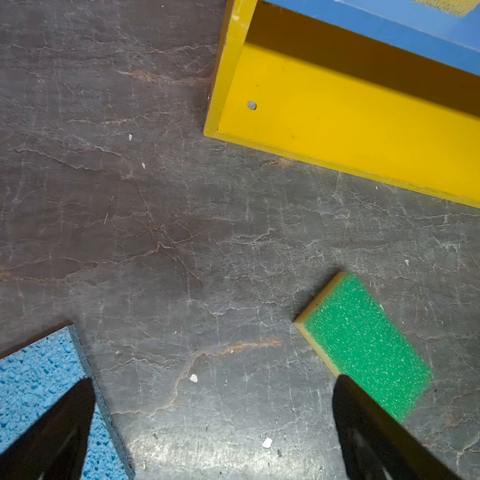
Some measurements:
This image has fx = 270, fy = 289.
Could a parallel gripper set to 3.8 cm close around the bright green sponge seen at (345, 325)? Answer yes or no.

no

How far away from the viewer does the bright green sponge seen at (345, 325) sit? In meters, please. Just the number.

0.238

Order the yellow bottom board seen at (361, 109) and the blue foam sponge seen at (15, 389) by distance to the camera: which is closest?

blue foam sponge

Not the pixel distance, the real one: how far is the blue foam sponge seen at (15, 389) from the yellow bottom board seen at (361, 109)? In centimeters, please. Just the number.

39.6

